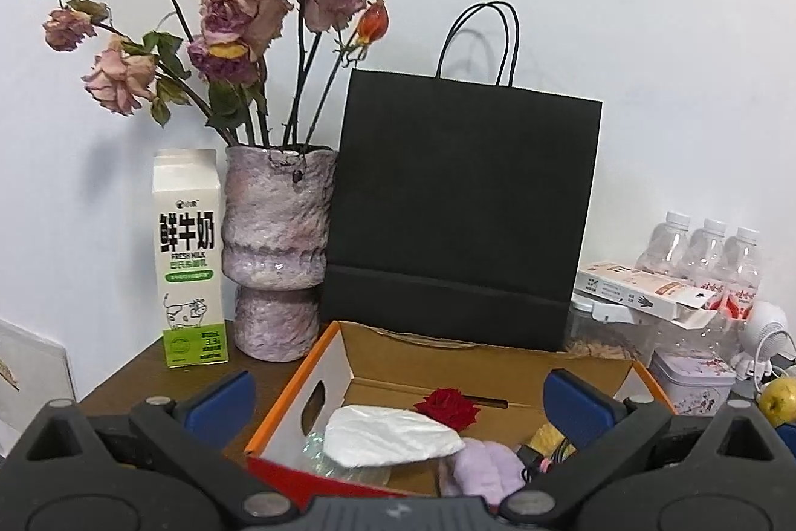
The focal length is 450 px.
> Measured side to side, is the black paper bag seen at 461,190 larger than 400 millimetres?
No.
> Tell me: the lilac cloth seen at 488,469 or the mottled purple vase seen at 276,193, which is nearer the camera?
The lilac cloth.
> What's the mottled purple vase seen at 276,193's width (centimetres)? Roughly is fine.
11 centimetres.
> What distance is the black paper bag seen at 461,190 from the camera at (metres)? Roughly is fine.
0.43 metres.
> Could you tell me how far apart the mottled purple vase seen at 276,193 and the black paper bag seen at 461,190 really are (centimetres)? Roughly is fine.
18 centimetres.
